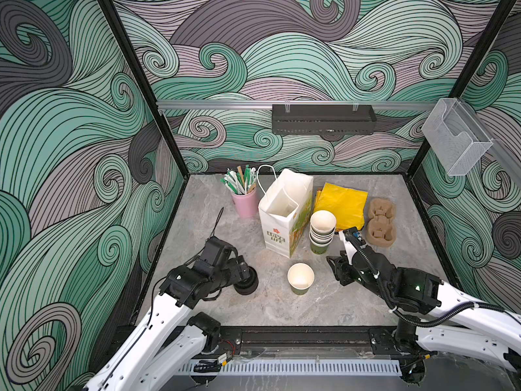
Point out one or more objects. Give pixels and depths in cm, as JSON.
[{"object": "pink holder cup", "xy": [246, 205], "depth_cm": 101.9}, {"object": "brown pulp cup carrier", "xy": [381, 232], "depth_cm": 97.2}, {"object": "black cage frame post", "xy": [112, 13], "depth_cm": 72.7}]
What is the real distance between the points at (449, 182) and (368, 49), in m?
0.627
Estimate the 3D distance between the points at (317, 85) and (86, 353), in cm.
113.2
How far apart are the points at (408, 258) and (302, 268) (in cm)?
45.5
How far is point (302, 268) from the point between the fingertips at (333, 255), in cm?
13.9
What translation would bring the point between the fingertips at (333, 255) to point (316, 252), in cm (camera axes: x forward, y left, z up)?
20.5, 3.0, -4.3
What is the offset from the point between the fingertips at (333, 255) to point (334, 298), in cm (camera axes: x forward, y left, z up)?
12.5, -2.5, -18.6
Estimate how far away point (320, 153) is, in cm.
119.4
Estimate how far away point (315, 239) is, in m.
0.839
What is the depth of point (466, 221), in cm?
90.0
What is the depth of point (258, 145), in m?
1.149
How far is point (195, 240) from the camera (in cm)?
99.2
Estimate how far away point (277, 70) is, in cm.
88.6
